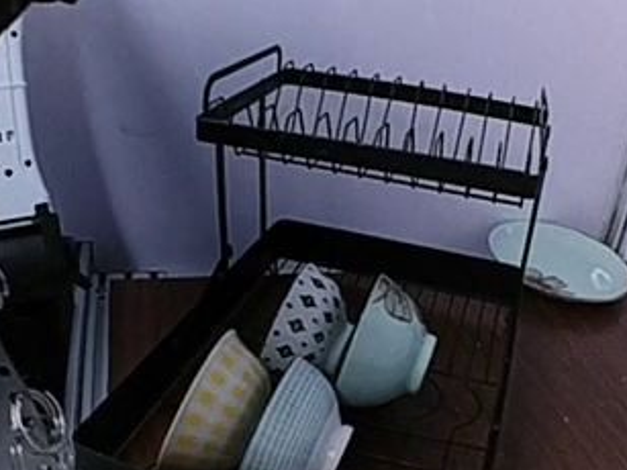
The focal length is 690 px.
The pale plate at (568, 262) and the spot at pixel (305, 305): distance?
Answer:
They're about 46.3 cm apart.
the spot at pixel (305, 305) further than 30 cm from cam
Write 1 for yes and 0 for no.
Answer:
1
Where along the depth axis is the black dish rack at (376, 115), counting from the camera?
Answer:
Roughly 71.7 cm.
Farther one, the spot at pixel (597, 334) or the spot at pixel (532, 256)?
Answer:
It would be the spot at pixel (532, 256).
depth from camera for the pale plate at (568, 262)
Answer:
About 86.4 cm from the camera.
Please compare the spot at pixel (497, 154) and the spot at pixel (31, 17) and say which is nearer to the camera.
Answer:
The spot at pixel (31, 17) is closer.
Can you tell how far the spot at pixel (146, 450) is from the camera?
Answer:
52.2 cm or so.
dist the spot at pixel (532, 256) to the black dish rack at (376, 115)?
Answer:
My estimate is 30.8 cm.
